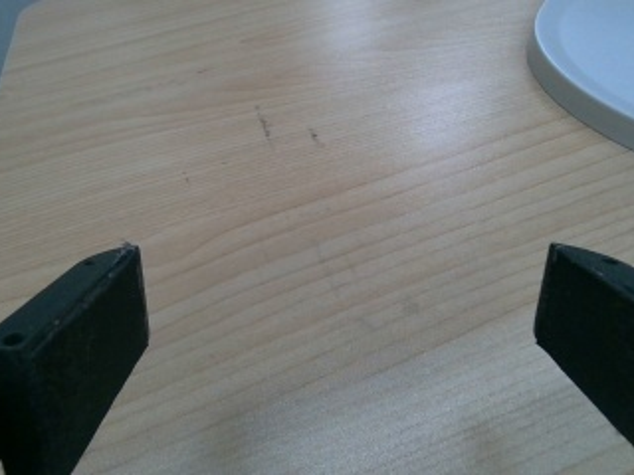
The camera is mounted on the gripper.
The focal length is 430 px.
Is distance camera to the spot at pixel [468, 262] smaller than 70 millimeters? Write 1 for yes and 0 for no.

0

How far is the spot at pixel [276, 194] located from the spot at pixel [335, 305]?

The distance from the spot at pixel [276, 194] to the spot at pixel [335, 305] is 61 millimeters.

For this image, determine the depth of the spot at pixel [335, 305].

The spot at pixel [335, 305] appears at a camera distance of 148 millimeters.

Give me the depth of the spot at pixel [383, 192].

The range from the camera to the spot at pixel [383, 192] is 181 millimeters.

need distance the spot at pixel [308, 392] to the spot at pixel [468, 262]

In the real scene, the spot at pixel [308, 392] and the spot at pixel [468, 262] are separated by 73 millimeters, point to point.

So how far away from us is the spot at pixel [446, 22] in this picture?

The range from the camera to the spot at pixel [446, 22] is 274 millimeters.

